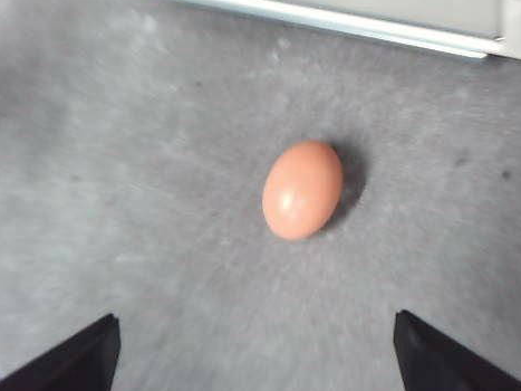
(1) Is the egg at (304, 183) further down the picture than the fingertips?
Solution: No.
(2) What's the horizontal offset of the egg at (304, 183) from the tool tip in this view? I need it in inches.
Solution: Roughly 1.0 in right.
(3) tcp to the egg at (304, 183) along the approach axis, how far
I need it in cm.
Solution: 16.0 cm.
